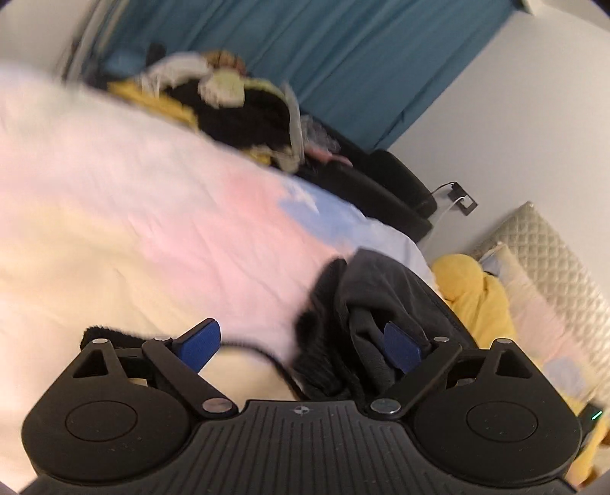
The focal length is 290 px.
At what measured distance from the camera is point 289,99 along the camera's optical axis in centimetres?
101.8

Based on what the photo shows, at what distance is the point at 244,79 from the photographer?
3.044 ft

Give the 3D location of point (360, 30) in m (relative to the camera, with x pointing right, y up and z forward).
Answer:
(0.302, 1.136, 1.087)

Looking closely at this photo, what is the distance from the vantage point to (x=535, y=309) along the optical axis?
0.679m

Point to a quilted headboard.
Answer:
(553, 259)

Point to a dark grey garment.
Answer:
[366,297]

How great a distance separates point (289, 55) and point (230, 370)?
1443mm

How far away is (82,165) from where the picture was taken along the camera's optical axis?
0.209m

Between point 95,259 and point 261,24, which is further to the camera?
point 261,24

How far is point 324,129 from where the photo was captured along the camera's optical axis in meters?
1.398

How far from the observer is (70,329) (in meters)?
0.132

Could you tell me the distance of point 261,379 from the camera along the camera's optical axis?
0.653 ft

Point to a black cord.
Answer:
[252,348]

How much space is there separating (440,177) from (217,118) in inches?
45.87

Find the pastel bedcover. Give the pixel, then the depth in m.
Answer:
(160, 236), 0.233 m

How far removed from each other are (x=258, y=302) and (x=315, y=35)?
140.2 centimetres

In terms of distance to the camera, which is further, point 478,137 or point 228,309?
point 478,137

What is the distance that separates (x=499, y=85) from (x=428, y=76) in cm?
45.0

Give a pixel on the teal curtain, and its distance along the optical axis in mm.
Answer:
[343, 57], 1194 mm

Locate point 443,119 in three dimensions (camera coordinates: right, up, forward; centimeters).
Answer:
(85.1, 80.6, 140.6)

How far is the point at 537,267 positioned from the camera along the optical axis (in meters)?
0.764

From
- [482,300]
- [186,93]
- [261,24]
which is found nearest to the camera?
[482,300]
